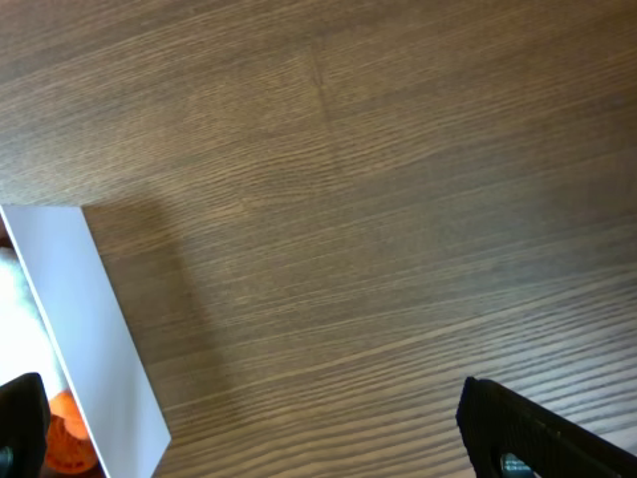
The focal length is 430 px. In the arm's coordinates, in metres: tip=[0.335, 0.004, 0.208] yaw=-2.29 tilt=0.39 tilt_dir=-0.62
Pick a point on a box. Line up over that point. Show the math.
Box: at (45, 230)
Where the gripper would land: (277, 272)
Error right in the picture ≈ -0.142 m
Error up in the picture ≈ 0.032 m
Picture right, in the arm's axes = (cos(yaw), sin(yaw)) = (cos(-2.29), sin(-2.29)) = (-0.659, -0.752)
Picture up, in the arm's axes = (-sin(yaw), cos(yaw)) = (0.752, -0.659)
Move = error right × picture right + error up × picture up = -0.142 × (-0.659, -0.752) + 0.032 × (0.752, -0.659) = (0.118, 0.086) m
Target = tip + move = (0.335, 0.004) + (0.118, 0.086) = (0.453, 0.090) m
Distance to move = √(0.118² + 0.086²) = 0.146 m
Lined up already (within 0.02 m)? 0.146 ≥ 0.02, so no
